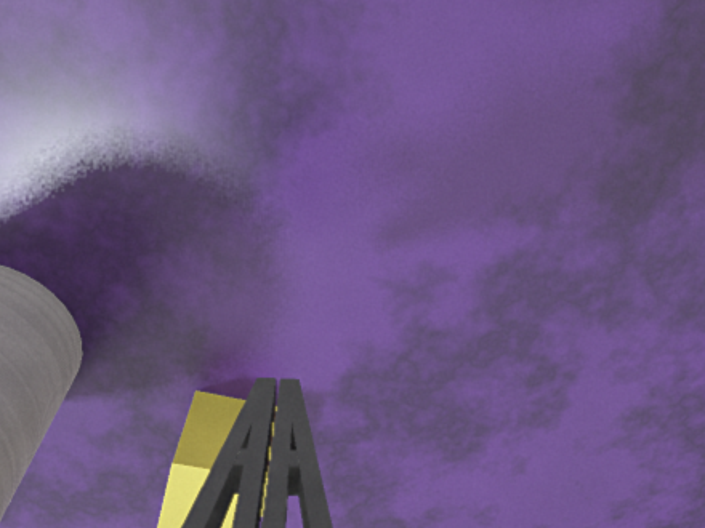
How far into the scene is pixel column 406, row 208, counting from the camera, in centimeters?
13.4 cm
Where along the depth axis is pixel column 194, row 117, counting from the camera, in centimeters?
11.3 cm
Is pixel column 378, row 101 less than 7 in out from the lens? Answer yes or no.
yes
